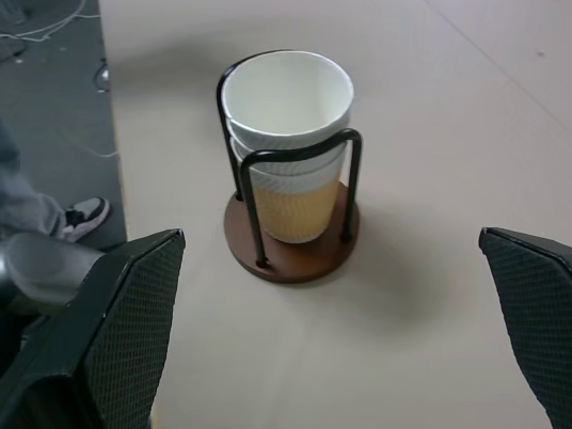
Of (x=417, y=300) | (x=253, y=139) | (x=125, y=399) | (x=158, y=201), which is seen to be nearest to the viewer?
(x=125, y=399)

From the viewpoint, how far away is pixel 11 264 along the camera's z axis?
1.392 feet

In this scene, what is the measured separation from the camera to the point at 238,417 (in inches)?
9.82

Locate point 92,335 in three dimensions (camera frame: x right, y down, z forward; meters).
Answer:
(-0.028, 0.017, 0.061)

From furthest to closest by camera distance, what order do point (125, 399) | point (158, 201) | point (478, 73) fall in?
point (478, 73) → point (158, 201) → point (125, 399)

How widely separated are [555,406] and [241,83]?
19.7 centimetres

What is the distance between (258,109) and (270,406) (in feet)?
0.56

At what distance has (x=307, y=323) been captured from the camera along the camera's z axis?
10.93 inches

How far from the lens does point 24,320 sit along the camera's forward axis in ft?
1.39

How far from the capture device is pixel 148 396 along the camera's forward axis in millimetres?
78

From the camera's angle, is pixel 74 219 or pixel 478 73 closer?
pixel 478 73

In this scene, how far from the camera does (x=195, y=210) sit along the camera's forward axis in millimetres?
336

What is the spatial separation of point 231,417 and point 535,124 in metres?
0.35

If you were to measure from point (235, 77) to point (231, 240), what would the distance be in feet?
0.41

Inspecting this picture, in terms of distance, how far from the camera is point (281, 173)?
227 mm

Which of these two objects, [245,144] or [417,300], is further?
[417,300]

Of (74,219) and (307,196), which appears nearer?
(307,196)

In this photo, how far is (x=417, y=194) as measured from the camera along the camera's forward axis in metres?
0.33

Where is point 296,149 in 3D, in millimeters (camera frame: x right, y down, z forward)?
(5, -32, 208)

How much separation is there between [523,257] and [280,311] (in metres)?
0.21

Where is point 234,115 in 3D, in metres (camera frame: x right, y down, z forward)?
(-0.027, -0.051, 0.219)

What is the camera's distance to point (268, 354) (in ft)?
0.88

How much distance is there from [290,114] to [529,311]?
174 millimetres
